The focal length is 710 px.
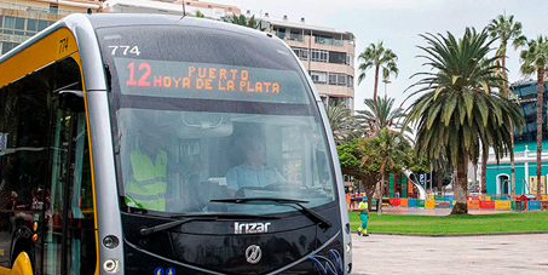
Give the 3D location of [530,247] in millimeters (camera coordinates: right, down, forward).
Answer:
(7375, 3173, 19924)

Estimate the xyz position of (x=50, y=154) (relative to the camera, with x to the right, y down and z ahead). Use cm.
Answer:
(-198, 15, 651)

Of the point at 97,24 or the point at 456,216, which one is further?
the point at 456,216

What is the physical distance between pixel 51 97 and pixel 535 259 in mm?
12706

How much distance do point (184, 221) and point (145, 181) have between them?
442mm

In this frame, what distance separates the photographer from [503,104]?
4276 cm

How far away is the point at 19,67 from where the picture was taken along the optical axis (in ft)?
25.9

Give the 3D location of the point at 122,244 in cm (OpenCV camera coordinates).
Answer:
(-111, 78, 535)

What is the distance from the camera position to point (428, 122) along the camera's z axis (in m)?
42.5

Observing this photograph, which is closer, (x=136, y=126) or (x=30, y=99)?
(x=136, y=126)

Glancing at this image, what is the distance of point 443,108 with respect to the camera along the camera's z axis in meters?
42.3

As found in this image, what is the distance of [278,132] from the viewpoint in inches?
246

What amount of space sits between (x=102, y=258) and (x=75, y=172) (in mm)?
883

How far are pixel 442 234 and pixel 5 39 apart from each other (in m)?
53.3

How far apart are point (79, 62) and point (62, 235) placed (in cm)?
144

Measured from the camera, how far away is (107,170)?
551 centimetres

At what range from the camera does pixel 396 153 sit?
2037 inches

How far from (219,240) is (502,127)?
132ft

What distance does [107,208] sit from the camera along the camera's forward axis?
540 centimetres

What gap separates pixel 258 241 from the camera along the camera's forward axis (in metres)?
5.68

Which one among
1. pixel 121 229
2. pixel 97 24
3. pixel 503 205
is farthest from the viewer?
pixel 503 205

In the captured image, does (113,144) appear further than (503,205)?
No

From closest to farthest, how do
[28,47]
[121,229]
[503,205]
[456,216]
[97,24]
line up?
[121,229]
[97,24]
[28,47]
[456,216]
[503,205]
